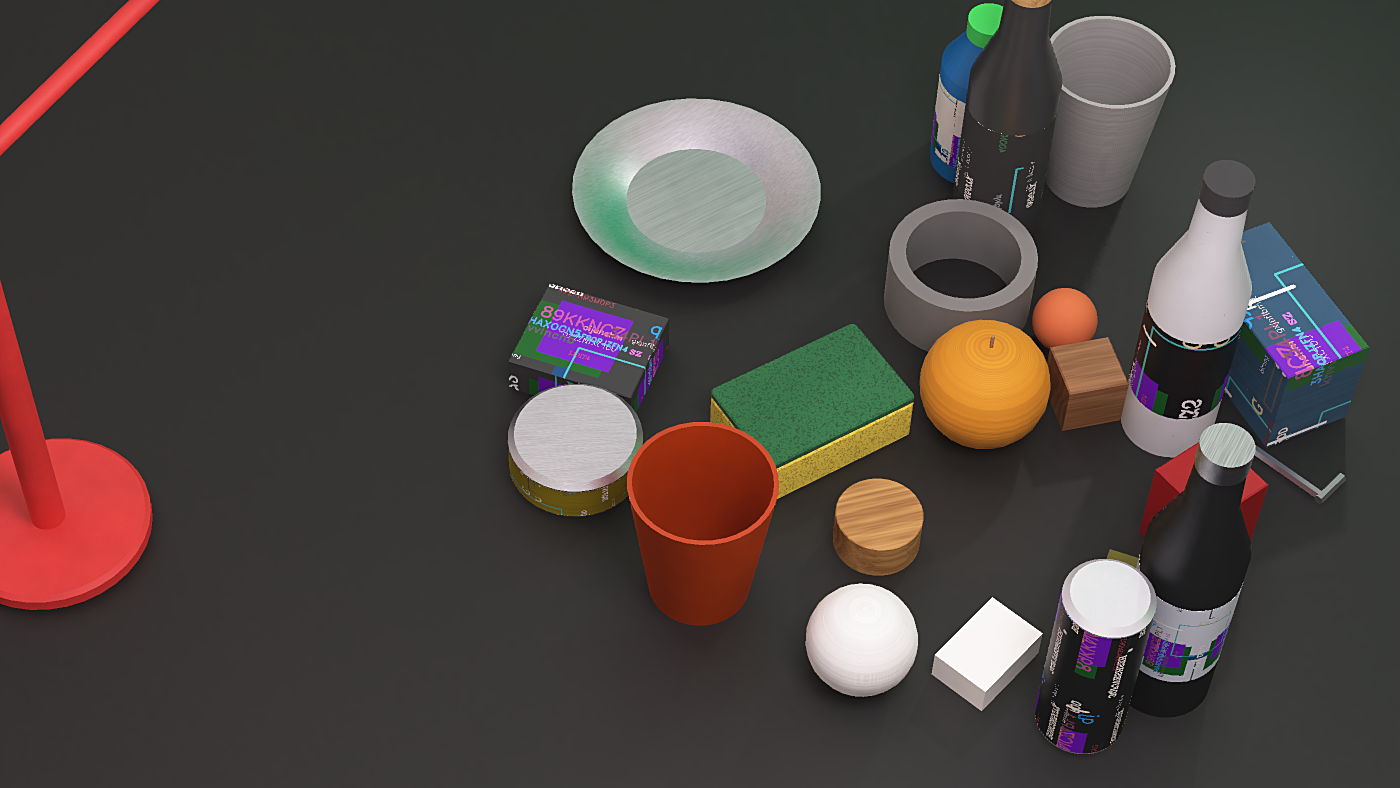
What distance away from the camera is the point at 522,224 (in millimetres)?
1839

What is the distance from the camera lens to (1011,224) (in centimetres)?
178.4

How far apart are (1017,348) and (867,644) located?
0.235 meters

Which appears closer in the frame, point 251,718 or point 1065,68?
point 251,718

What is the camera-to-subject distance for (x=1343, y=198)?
6.137 ft

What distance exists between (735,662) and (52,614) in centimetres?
41.6

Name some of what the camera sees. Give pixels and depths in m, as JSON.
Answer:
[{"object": "sponge", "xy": [818, 406], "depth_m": 1.696}, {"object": "bottle", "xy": [1192, 320], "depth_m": 1.622}]

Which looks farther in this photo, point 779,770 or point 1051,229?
point 1051,229

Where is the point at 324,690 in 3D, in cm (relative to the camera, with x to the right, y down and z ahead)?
(-22.4, 17.7, 160.7)

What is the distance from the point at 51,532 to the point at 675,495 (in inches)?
15.17

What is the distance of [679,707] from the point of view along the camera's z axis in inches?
63.18

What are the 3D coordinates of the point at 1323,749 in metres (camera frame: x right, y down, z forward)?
(0.370, 0.211, 1.597)

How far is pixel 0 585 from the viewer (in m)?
1.631

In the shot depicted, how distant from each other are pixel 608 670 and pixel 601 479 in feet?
0.402

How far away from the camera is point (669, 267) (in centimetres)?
180.1

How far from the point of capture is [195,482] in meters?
1.699

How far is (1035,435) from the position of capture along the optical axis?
5.698 ft

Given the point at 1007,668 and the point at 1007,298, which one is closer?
the point at 1007,668
